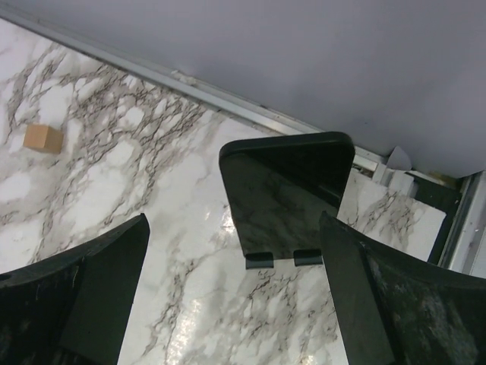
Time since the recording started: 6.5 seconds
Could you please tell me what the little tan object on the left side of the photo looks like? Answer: It looks like a small tan block, possibly made of wood.
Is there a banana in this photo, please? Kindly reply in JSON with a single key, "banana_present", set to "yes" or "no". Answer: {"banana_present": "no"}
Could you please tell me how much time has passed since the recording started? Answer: 6.5 seconds have passed since the recording started.
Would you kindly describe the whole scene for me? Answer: A white surface with grey marble-like veining fills most of the view, with a dark, rounded-topped object near the middle and a small tan block off to the left. A plain grey panel with a pale rail along its base runs across the top. Two dark gripper fingers reach in from the lower corners.
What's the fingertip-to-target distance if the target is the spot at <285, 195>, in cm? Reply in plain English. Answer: 4.5 centimeters from the fingertips.
